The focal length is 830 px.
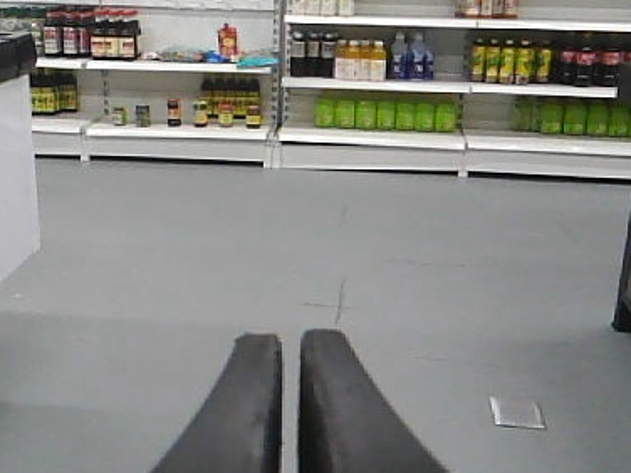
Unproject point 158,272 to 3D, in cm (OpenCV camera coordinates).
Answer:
(-51.0, 11.7, 268.0)

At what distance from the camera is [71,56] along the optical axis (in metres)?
3.967

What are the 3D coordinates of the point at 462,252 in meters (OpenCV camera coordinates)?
(0.514, 0.055, 2.967)

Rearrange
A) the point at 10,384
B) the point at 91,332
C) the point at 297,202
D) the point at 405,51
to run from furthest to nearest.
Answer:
the point at 405,51
the point at 297,202
the point at 91,332
the point at 10,384

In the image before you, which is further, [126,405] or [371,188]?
[371,188]

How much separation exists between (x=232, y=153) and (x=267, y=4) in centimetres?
78.4

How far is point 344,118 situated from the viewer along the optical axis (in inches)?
158.47

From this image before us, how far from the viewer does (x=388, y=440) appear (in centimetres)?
8.9

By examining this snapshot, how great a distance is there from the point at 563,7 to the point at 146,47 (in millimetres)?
2049

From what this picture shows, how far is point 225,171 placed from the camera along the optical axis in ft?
12.613

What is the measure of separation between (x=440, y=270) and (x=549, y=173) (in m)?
1.329

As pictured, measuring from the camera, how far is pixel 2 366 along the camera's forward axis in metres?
2.075

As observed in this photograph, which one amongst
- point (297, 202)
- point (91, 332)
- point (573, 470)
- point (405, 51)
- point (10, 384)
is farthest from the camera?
point (405, 51)

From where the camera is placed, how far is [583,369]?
2182 mm

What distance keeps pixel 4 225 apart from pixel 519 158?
265.9 cm

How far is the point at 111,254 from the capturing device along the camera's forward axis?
111.17 inches

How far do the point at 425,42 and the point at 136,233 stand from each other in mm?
1718

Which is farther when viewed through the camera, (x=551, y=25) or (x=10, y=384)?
(x=551, y=25)

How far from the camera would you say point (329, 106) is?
401.0 centimetres

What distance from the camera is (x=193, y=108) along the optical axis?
4.015m

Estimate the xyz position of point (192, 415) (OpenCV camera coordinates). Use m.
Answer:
(-0.281, 0.403, 1.900)

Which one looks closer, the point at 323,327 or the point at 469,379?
the point at 469,379

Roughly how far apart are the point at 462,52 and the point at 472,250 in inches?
56.85
